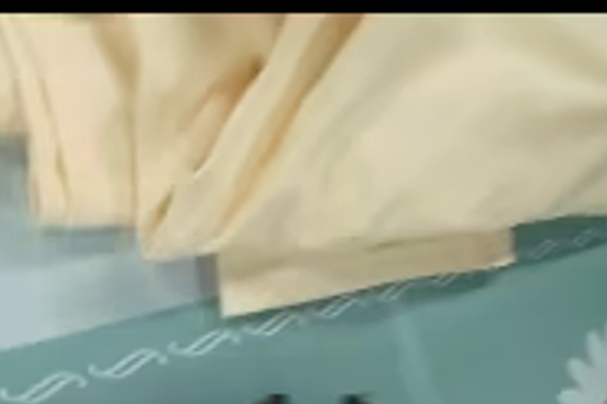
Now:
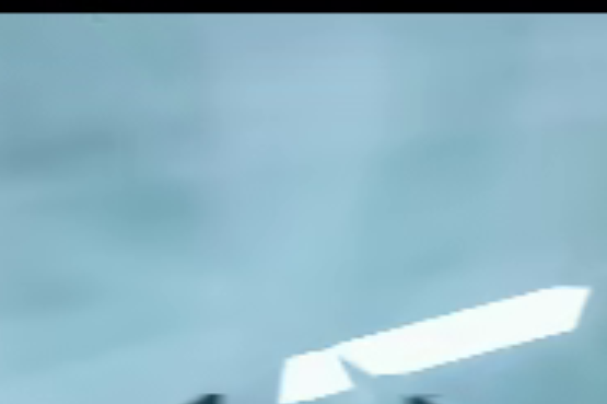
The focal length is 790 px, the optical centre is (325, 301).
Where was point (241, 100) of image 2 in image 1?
out of view
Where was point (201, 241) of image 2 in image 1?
out of view
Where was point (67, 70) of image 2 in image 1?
out of view
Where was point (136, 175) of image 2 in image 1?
out of view
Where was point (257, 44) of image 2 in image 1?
out of view
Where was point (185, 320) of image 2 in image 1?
out of view
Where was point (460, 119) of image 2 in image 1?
out of view
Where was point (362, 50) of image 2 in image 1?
out of view
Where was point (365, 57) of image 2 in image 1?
out of view
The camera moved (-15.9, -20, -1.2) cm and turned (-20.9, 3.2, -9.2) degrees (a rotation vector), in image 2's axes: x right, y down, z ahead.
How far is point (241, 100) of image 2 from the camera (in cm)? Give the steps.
In image 1: out of view, so can't triangulate
Depth by eye ≈ 17.6 cm
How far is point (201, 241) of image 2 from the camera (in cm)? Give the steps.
In image 1: out of view, so can't triangulate
Depth by eye ≈ 19.1 cm
